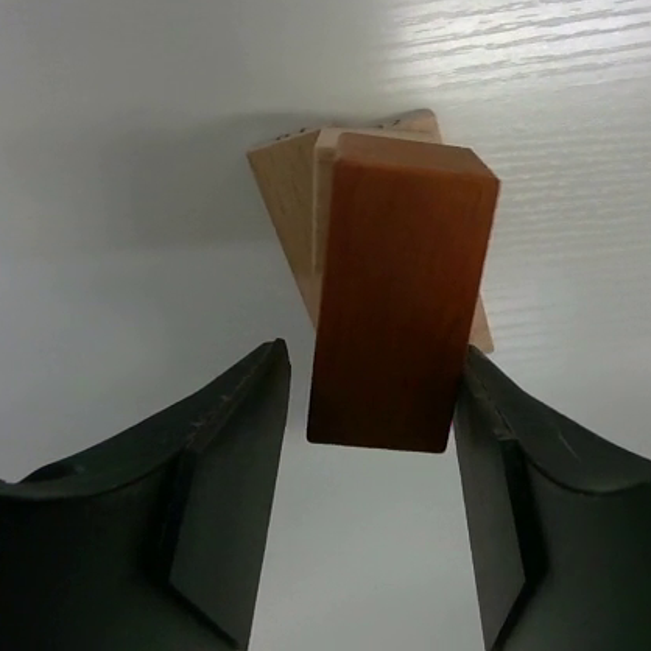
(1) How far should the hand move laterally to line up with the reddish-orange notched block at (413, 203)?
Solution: right: 1.0 centimetres
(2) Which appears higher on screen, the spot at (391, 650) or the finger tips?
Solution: the finger tips
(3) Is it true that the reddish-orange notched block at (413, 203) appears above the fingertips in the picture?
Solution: yes
